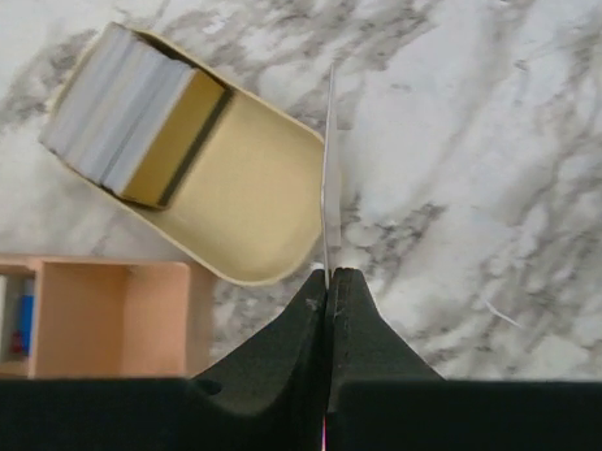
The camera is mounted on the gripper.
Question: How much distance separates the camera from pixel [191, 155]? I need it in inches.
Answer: Maybe 14.8 inches.

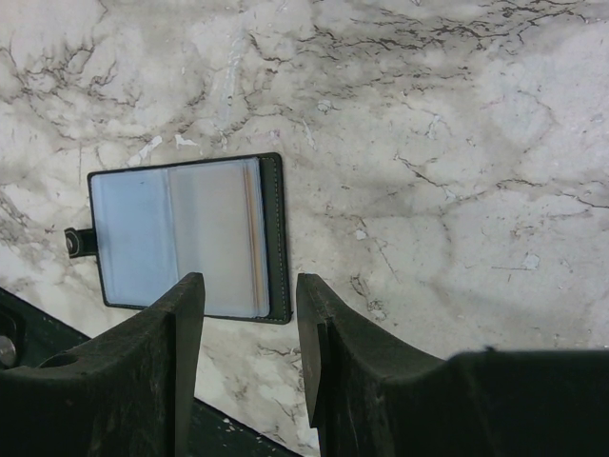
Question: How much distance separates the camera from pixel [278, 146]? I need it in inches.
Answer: Maybe 9.6 inches.

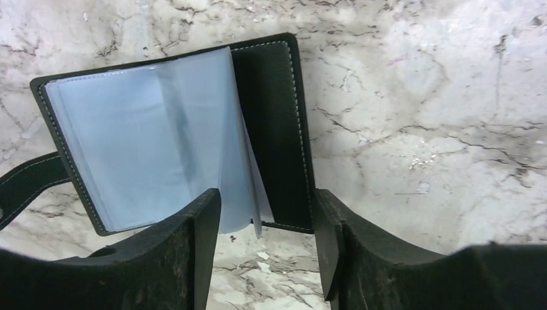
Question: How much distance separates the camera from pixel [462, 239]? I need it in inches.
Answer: Maybe 7.1 inches.

